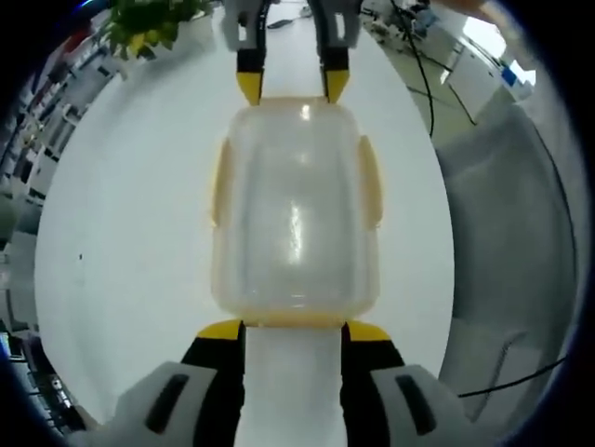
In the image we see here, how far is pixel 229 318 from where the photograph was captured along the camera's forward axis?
178 mm

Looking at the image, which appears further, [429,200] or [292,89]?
[292,89]

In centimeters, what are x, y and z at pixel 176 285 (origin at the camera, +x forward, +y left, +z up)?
(18.6, 13.2, -6.0)

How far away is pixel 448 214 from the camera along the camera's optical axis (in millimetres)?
198

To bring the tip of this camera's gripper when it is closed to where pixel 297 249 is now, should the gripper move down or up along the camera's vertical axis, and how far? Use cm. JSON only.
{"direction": "up", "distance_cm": 3.4}

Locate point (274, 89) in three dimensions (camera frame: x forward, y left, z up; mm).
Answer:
(251, 30, 224)

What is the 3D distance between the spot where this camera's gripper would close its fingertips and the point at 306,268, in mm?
58

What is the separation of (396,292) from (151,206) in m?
0.32

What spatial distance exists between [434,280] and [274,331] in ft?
0.61

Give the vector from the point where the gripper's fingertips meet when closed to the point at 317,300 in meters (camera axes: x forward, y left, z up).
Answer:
(0.046, -0.024, -0.012)

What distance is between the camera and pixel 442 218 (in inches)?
7.75

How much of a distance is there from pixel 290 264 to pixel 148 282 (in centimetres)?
17.9

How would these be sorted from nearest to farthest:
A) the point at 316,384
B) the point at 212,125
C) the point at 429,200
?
1. the point at 316,384
2. the point at 429,200
3. the point at 212,125

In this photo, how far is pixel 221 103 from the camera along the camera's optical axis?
24.8 cm

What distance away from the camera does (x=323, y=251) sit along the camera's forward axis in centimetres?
18.5

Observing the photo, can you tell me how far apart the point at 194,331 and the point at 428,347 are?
0.27 meters

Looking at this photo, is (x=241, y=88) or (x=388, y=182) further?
(x=388, y=182)

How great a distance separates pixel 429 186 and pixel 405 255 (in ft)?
0.34

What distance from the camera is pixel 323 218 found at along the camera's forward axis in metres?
0.19

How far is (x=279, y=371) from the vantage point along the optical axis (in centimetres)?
16.3

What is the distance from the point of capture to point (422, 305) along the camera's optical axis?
6.84 inches

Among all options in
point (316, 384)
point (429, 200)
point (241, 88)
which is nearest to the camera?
point (241, 88)

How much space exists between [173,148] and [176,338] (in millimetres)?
255

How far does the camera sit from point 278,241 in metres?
0.19

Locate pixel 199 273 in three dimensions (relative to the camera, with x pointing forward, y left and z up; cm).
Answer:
(18.9, 10.0, -4.5)

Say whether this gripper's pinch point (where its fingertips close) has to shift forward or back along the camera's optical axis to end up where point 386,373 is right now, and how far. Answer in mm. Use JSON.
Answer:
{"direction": "back", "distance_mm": 70}
